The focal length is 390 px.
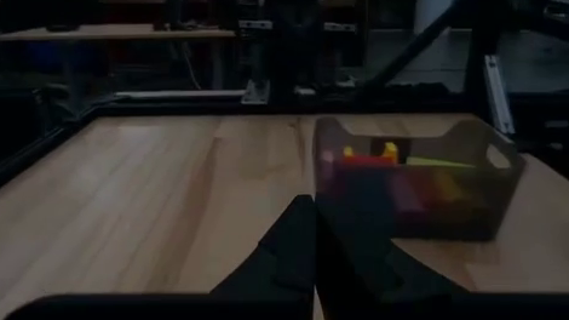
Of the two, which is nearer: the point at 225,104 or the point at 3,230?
the point at 3,230

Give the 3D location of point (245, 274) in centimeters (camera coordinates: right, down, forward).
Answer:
(-0.6, 1.8, 6.4)

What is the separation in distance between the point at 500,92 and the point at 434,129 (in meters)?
0.136

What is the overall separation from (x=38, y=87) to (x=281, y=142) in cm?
229.3

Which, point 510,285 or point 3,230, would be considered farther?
point 3,230

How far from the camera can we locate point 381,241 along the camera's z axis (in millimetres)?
77

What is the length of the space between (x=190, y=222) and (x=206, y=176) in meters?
0.109

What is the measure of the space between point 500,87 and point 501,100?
0.077 ft

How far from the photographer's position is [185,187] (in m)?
0.495

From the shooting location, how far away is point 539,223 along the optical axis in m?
0.415

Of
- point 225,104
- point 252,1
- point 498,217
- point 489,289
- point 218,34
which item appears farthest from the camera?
point 218,34

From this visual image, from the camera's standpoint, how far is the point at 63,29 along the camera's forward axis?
293.5cm

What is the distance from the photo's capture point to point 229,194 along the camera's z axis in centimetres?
47.8

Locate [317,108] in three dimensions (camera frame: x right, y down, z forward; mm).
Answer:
(64, -99, 754)

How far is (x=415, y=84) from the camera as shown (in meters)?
0.822

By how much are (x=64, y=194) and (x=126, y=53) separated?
3.418m

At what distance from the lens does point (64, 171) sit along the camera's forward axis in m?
0.539

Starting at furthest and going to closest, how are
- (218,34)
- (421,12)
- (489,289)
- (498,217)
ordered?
1. (421,12)
2. (218,34)
3. (498,217)
4. (489,289)

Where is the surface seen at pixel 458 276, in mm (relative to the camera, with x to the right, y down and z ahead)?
(151, 101, 343)

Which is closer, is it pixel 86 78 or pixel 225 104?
pixel 225 104

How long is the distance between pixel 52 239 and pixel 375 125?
51.8cm

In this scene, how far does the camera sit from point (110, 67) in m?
3.564

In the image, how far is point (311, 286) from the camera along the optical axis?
0.202 ft
